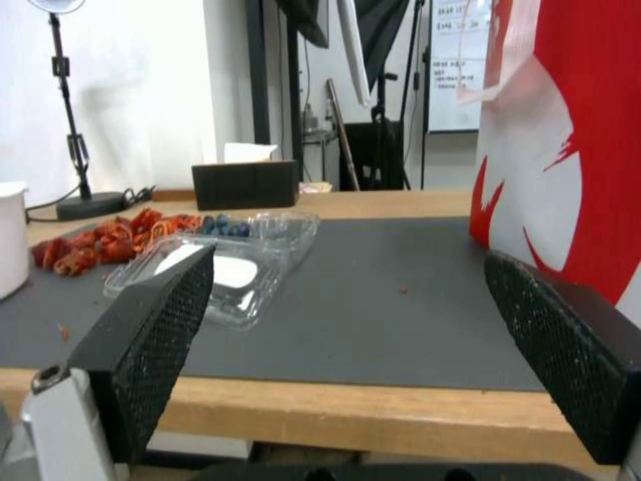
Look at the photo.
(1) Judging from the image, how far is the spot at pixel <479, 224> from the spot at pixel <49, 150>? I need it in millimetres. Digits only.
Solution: 1128
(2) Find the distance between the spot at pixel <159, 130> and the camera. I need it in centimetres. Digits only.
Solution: 86.1
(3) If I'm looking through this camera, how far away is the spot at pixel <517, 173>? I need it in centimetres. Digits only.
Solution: 32.0
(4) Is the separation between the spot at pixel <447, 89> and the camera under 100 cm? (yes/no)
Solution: No
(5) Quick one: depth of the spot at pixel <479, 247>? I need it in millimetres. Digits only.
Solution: 455
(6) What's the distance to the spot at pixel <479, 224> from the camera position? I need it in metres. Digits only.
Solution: 0.442
